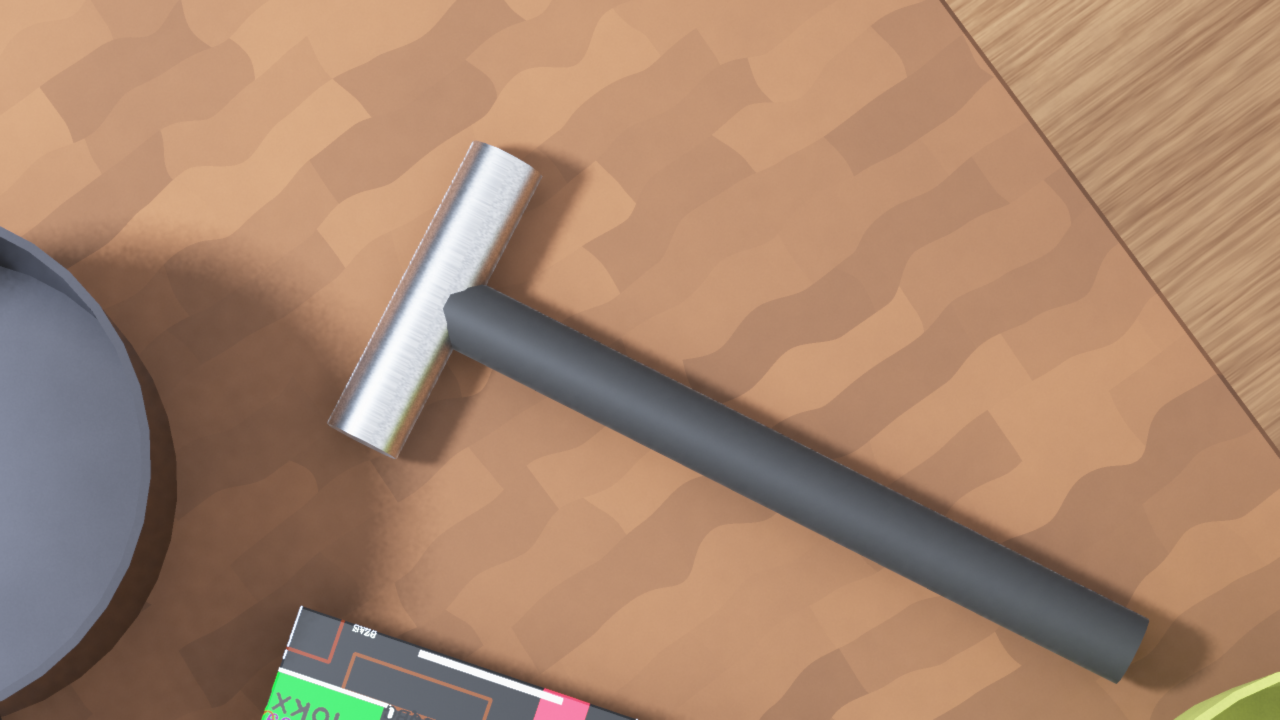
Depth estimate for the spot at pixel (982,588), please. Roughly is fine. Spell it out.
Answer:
one hundred thirty centimetres
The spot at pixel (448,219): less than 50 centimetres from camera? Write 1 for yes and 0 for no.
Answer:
0
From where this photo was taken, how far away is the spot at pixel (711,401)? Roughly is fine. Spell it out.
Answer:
one hundred thirty-one centimetres
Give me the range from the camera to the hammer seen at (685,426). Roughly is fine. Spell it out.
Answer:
one hundred thirty centimetres
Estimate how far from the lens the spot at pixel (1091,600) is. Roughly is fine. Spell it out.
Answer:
one hundred thirty centimetres
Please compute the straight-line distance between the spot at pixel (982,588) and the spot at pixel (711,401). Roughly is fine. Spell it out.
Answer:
eleven centimetres
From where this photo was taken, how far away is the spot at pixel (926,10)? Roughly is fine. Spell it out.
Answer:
one hundred thirty-five centimetres
